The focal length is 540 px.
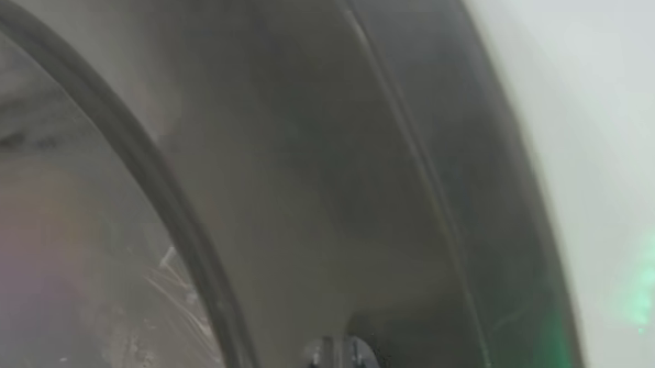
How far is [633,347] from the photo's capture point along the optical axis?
10.1 centimetres

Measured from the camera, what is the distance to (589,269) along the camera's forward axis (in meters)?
0.103

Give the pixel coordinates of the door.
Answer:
(409, 200)

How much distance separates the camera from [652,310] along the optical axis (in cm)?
9.9

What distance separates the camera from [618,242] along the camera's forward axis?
102mm
